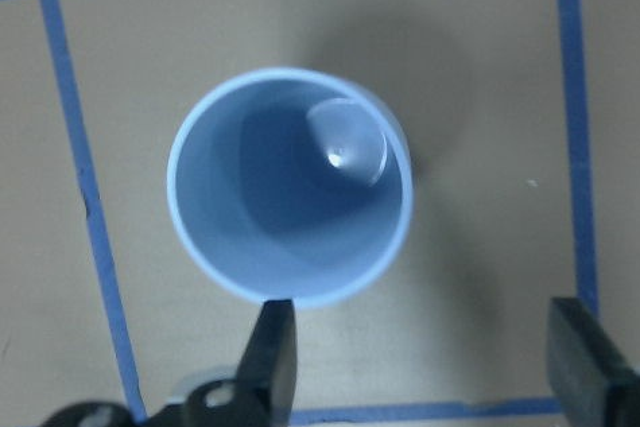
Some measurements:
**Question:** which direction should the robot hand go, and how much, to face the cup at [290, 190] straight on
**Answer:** left: 2.1 inches, then up: 0.2 inches

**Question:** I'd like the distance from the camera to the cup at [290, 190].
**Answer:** ~11.2 inches

